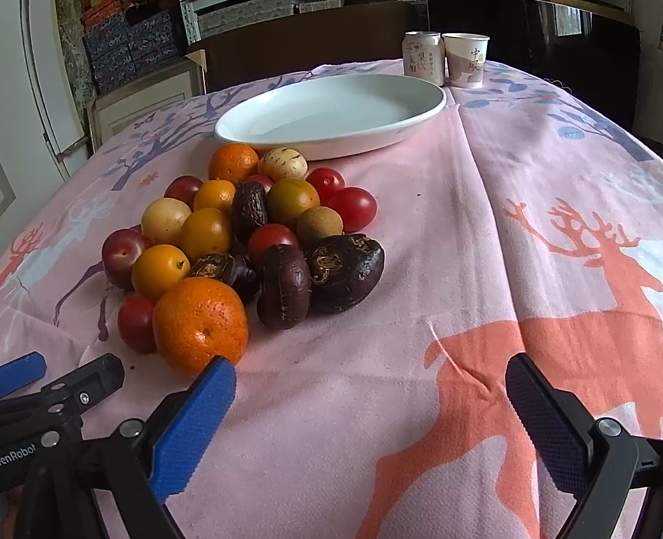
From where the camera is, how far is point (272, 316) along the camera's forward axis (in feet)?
0.49

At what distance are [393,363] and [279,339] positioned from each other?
5.8 centimetres

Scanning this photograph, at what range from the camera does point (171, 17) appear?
100.9 cm

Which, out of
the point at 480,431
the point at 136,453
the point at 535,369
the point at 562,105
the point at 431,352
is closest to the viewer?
the point at 136,453

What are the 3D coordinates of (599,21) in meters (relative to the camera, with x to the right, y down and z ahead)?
(1.008, -0.985, 0.704)

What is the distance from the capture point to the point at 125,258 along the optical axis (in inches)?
7.77

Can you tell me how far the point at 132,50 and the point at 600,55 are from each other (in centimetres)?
201.5

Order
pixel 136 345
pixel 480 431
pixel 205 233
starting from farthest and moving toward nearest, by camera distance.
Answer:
1. pixel 205 233
2. pixel 136 345
3. pixel 480 431

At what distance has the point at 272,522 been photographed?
9.7 cm

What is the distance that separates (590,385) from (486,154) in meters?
0.22

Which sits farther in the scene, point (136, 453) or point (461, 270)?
point (461, 270)

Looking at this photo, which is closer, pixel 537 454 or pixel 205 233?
pixel 537 454

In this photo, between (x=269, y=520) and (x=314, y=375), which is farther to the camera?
(x=314, y=375)

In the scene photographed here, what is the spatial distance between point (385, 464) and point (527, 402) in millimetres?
57

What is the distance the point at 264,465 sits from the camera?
0.376 feet

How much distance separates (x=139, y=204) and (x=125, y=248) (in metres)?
0.14

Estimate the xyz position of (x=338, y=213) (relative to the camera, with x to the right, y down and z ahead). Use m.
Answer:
(0.004, -0.035, 0.207)

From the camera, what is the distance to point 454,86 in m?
0.44

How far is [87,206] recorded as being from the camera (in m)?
0.35

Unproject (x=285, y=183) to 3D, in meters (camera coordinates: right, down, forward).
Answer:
(-0.031, -0.055, 0.211)

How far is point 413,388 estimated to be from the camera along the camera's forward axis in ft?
0.42

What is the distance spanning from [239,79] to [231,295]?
128.3 centimetres

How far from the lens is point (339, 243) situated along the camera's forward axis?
0.17 m
